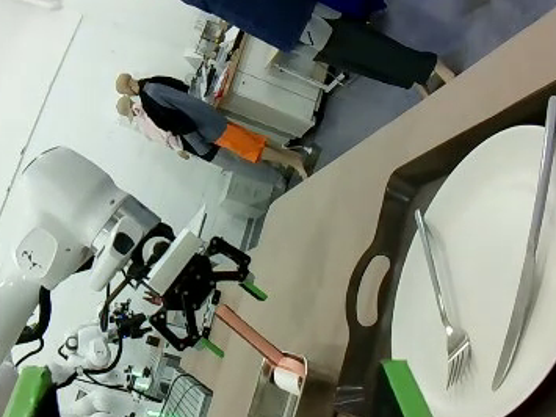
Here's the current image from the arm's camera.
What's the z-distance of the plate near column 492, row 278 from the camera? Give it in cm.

44.8

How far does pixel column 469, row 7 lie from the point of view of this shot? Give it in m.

2.286

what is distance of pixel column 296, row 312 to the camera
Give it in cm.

92.1

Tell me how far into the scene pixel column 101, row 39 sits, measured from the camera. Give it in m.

4.968

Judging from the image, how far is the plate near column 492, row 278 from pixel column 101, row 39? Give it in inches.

201.9

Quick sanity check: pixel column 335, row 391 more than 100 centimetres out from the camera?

nope

